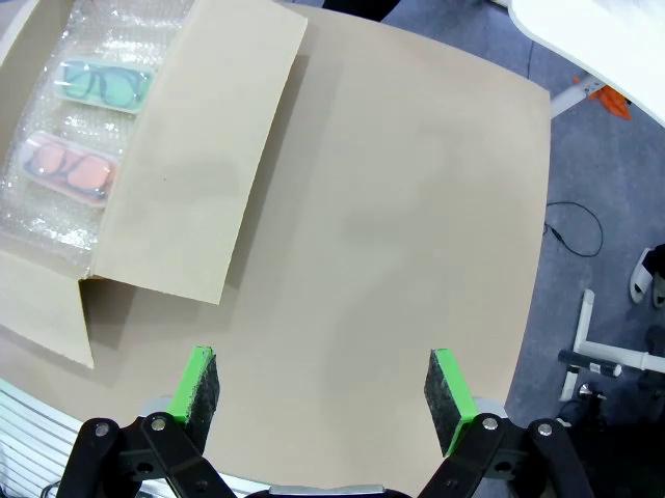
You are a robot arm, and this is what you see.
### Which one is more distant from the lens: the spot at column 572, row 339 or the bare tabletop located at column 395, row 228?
That would be the spot at column 572, row 339.

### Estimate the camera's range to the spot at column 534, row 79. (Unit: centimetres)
About 147.4 centimetres from the camera.

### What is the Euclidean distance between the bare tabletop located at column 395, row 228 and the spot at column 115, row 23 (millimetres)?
Best guess: 476 millimetres.

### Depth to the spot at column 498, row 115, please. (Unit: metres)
0.446 metres, roughly.

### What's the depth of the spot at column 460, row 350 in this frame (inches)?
It's about 16.7 inches away.

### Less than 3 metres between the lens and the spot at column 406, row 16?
yes

